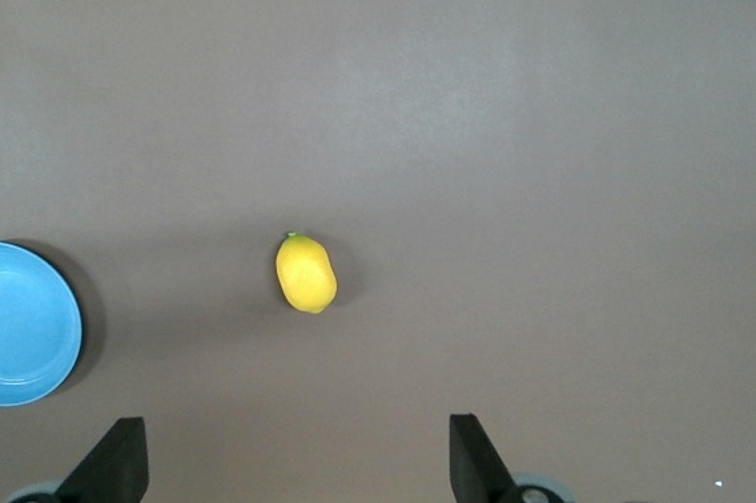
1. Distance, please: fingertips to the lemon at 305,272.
38.5cm
